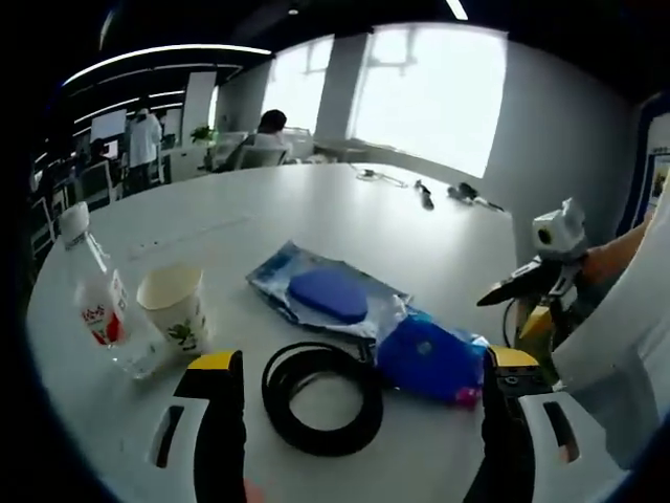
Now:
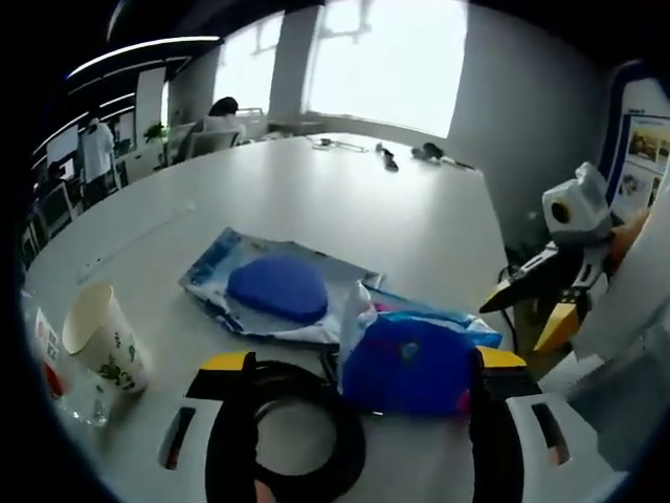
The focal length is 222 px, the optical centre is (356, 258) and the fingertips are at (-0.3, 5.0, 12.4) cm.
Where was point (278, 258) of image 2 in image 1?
[331, 272]
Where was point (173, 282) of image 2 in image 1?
[239, 276]
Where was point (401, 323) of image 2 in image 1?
[422, 324]
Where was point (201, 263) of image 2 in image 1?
[267, 266]
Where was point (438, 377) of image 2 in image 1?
[445, 369]
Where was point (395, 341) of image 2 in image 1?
[415, 338]
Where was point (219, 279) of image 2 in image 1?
[281, 280]
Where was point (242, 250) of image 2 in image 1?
[300, 261]
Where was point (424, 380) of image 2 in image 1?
[434, 368]
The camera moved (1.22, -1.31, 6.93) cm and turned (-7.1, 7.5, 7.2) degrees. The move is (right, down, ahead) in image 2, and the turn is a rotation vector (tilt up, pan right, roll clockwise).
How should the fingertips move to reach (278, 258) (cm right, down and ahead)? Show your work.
Match in image 1: (331, 272)
Lens distortion: too large to triangulate
Estimated depth: about 25.2 cm
Right of the camera: about -9.2 cm
Down from the camera: about 0.0 cm
From the fingertips = (right, down, depth) - fingertips = (-9.2, 0.0, 25.2) - (-0.3, 5.0, 12.4) = (-8.9, -5.0, 12.8) cm
Between the fingers? no
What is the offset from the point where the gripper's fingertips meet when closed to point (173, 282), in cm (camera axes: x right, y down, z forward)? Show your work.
Match in image 1: (239, 276)
Lens distortion: too large to triangulate
Estimated depth: about 20.3 cm
Right of the camera: about -22.5 cm
Down from the camera: about 3.0 cm
From the fingertips = (right, down, depth) - fingertips = (-22.5, 3.0, 20.3) - (-0.3, 5.0, 12.4) = (-22.2, -2.0, 7.9) cm
Between the fingers? no
